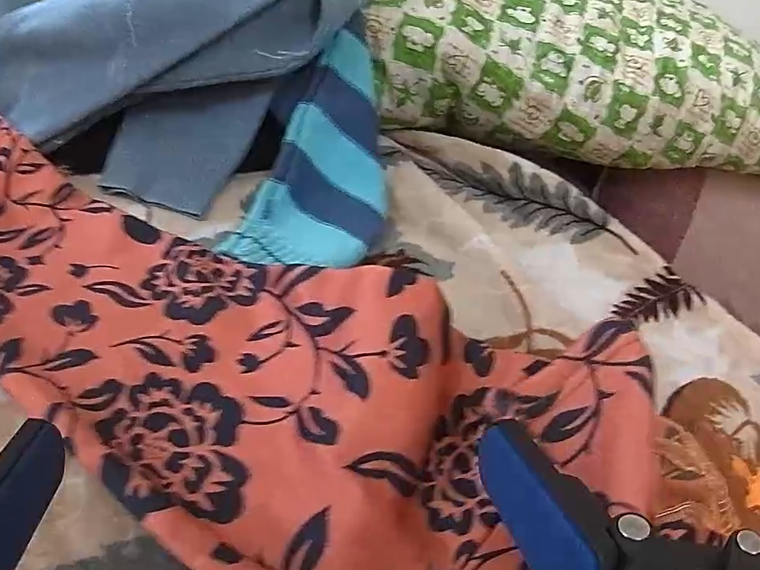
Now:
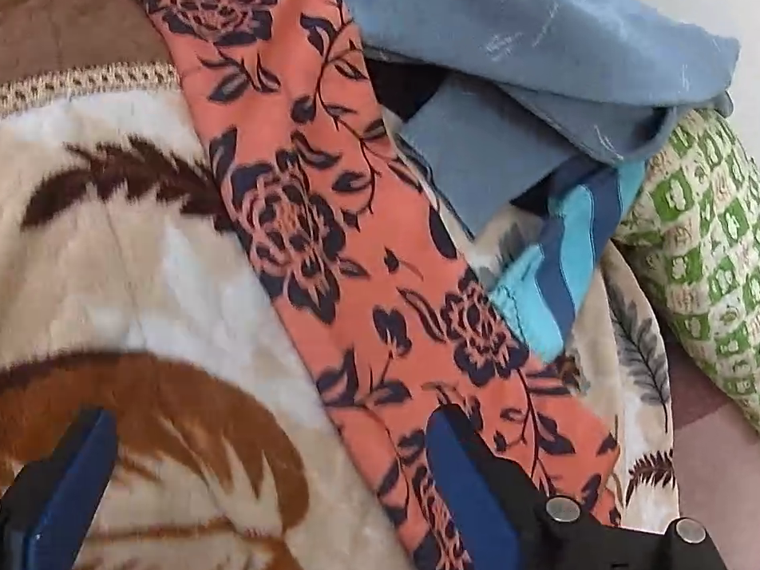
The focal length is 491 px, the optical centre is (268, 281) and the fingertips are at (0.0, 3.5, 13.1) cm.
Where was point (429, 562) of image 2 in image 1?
[118, 488]
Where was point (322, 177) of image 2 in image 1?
[9, 245]
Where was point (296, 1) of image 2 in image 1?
out of view
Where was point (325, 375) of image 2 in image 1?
out of view
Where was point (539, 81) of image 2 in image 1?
[162, 62]
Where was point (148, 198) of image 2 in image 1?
out of view
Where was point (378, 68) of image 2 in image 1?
[62, 150]
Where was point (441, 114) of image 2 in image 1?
[127, 147]
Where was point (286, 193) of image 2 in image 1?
out of view
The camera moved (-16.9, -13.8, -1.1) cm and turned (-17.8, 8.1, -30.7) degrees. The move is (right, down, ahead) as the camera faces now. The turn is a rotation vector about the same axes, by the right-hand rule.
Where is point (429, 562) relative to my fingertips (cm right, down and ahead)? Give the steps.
Same point in image 1: (118, 488)
Lens distortion: too large to triangulate
Depth ≈ 17.7 cm
Right of the camera ≈ 6.9 cm
Down from the camera ≈ 12.0 cm
From the fingertips = (right, down, depth) - fingertips = (6.9, 12.0, 17.7) - (0.0, 3.5, 13.1) = (6.9, 8.5, 4.6) cm
If I closed now, would that point be between the fingertips? no
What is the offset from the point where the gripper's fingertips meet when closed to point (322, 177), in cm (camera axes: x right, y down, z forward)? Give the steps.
Same point in image 1: (9, 245)
Lens distortion: too large to triangulate
Depth ≈ 23.6 cm
Right of the camera = (x - centre x) × depth / focal length = (322 - 268) × 23.6 / 491 = 2.6 cm
Down from the camera = (y - centre y) × depth / focal length = (177 - 281) × 23.6 / 491 = -5.0 cm
From the fingertips = (right, down, depth) - fingertips = (2.6, -5.0, 23.6) - (0.0, 3.5, 13.1) = (2.6, -8.5, 10.5) cm
If I closed now, would that point be between the fingertips? no
